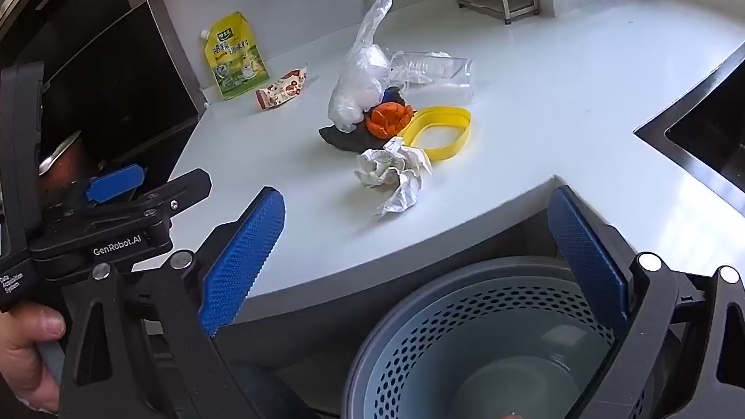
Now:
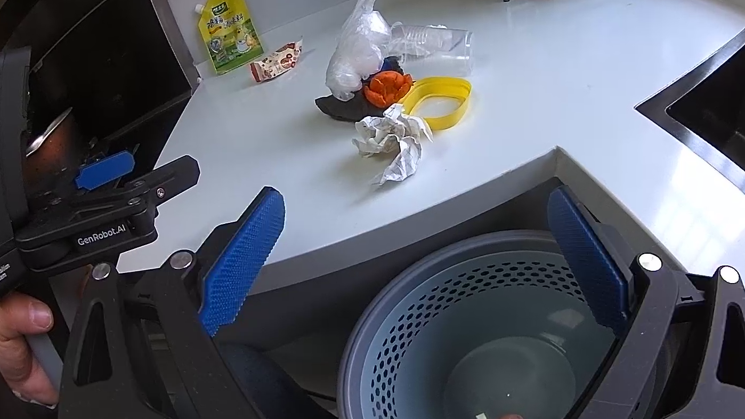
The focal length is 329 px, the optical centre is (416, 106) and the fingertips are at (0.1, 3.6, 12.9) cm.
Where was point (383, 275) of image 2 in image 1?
[386, 302]
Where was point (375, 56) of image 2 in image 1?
[375, 89]
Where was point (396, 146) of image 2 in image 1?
[397, 179]
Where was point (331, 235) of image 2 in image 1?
[335, 263]
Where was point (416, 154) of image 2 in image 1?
[417, 186]
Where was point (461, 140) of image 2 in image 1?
[461, 170]
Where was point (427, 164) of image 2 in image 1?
[427, 195]
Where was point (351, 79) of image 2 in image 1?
[353, 111]
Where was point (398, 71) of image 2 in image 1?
[399, 102]
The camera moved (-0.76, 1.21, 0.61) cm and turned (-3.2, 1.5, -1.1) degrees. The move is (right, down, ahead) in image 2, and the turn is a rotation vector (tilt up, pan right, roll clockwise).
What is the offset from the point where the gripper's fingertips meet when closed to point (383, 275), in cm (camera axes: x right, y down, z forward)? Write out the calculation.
In image 1: (386, 302)
Lens distortion: too large to triangulate
Depth ≈ 27.1 cm
Right of the camera ≈ -3.0 cm
Down from the camera ≈ 15.4 cm
From the fingertips = (right, down, depth) - fingertips = (-3.0, 15.4, 27.1) - (0.1, 3.6, 12.9) = (-3.1, 11.8, 14.2) cm
Would the fingertips close on that exact spot? no
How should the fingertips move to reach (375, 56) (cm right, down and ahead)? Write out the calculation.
In image 1: (375, 89)
Lens distortion: small
Corrected for the turn = (375, 89) rotated by (3.2, -1.5, 1.1) degrees = (367, 70)
Parallax in y = 70 - 56 = 14 px
Pixels from centre = 70 - 106 = -36 px
Depth = (focal length · move down - pixels from centre · move ahead) / parallax = (329 · 1.21 - (-36) · 0.61) / 14 = (398.09 - (-21.96)) / 14 = 420.05 / 14 = 30.0 cm
Right of the camera = (x - centre x) · depth / focal length = (375 - 416) · 30.0 / 329 = -3.7 cm
Down from the camera = (y - centre y) · depth / focal length = (56 - 106) · 30.0 / 329 = -4.6 cm
From the fingertips = (right, down, depth) - fingertips = (-3.7, -4.6, 30.0) - (0.1, 3.6, 12.9) = (-3.8, -8.2, 17.1) cm
Would the fingertips close on that exact spot? no
